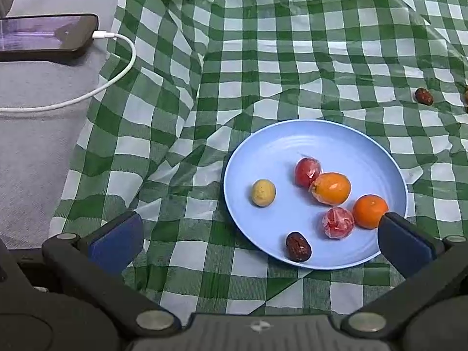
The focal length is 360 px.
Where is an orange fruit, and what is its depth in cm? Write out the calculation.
Position in the image: (369, 207)
Edges: (359, 225), (378, 196)
Size in pixels = sqrt((378 - 359)^2 + (225 - 196)^2) = 35 px
True size: about 3.5 cm
Depth = focal length * true size / size in pixels = 360 * 3.5 / 35 = 36.0 cm
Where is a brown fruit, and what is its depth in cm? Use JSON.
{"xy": [423, 95], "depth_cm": 50.8}
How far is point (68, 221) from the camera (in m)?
0.222
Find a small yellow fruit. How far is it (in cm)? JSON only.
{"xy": [264, 192], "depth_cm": 36.3}
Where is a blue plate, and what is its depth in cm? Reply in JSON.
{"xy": [269, 152], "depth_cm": 41.9}
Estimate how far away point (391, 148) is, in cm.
44.3
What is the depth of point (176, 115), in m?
0.395
